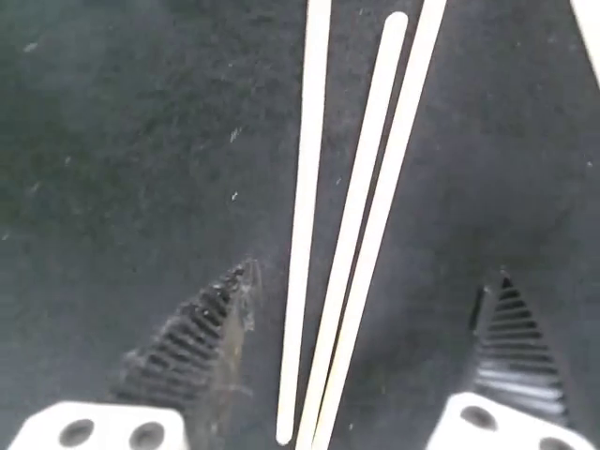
Input: Check if pixel (226, 309) is closer to camera than pixel (353, 370).
Output: Yes
Input: Which has the lower depth value, pixel (35, 431) or pixel (287, 304)?
Output: Pixel (35, 431)
Input: Depth estimate for pixel (331, 344), please.
Output: 0.147 metres
Input: From the camera, how far is pixel (150, 138)?
Output: 0.127 metres
Input: Please determine how far apart pixel (287, 304) and pixel (353, 370) are.
Output: 0.035 metres
